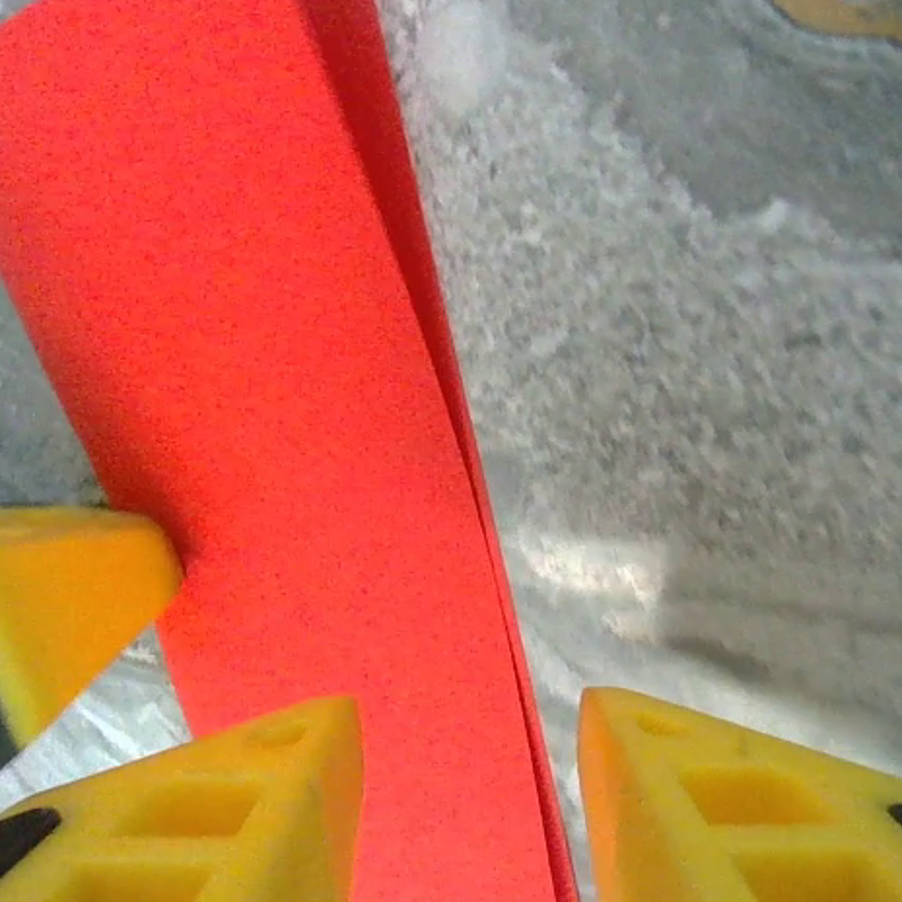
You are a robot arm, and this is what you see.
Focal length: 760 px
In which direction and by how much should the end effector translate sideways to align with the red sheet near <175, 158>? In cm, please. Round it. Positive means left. 4
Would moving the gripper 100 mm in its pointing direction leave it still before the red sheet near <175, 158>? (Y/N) N
